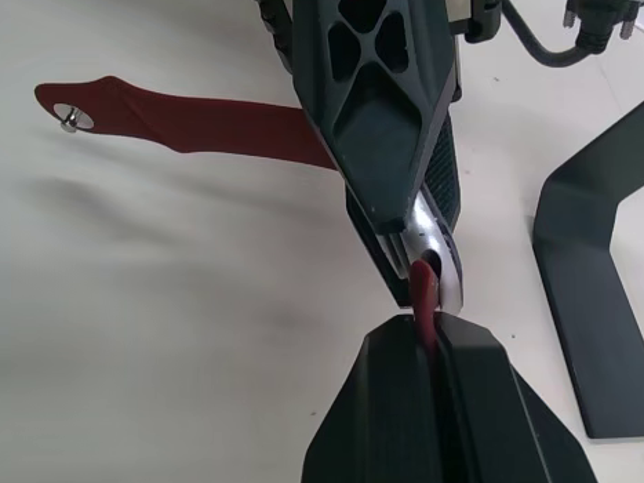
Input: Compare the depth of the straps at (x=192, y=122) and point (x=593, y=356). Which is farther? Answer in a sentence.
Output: Ranking the straps at (x=192, y=122) and point (x=593, y=356) by depth, the farther comes out as point (x=593, y=356).
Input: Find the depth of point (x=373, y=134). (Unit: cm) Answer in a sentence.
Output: Point (x=373, y=134) appears at a camera distance of 9 centimetres.
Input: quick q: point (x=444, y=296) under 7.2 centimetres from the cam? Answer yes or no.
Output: No
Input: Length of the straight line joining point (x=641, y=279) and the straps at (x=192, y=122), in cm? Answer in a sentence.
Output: Measured in 3D, the distance from point (x=641, y=279) to the straps at (x=192, y=122) is 25 centimetres.
